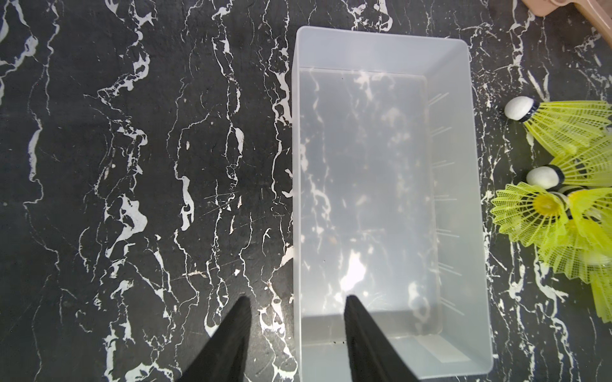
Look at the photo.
<question>sideways move needed to align with the storage box near (461, 165)? Answer in mm. Use a full sentence.</question>
<answer>Centering the tool tip on the storage box near (461, 165) calls for a sideways translation of 170 mm to the right.</answer>
<question>From the fingertips, how far forward (along the gripper axis) is the storage box near (461, 165)? Answer in mm. Use a full sentence.</question>
<answer>Depth-wise, along the approach, the storage box near (461, 165) lies in front of the fingers by 146 mm.</answer>
